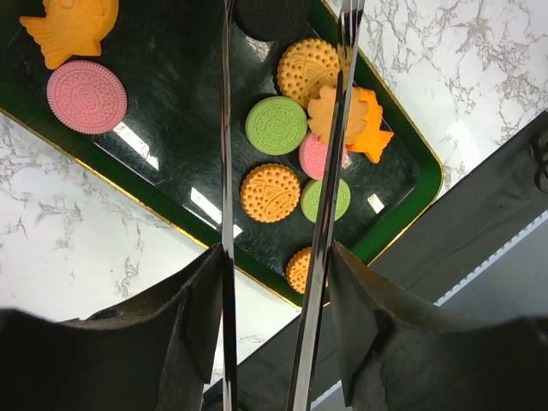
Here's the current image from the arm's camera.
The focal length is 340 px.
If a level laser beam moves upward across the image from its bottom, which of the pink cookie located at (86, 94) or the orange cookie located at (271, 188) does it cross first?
The orange cookie.
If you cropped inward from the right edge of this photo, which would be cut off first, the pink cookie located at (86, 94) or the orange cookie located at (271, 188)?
The orange cookie.
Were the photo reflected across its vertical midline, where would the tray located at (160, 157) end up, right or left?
Right.
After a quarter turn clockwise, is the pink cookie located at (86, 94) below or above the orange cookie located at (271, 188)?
Above.
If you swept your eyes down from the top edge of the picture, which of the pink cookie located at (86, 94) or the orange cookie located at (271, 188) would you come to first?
The pink cookie.
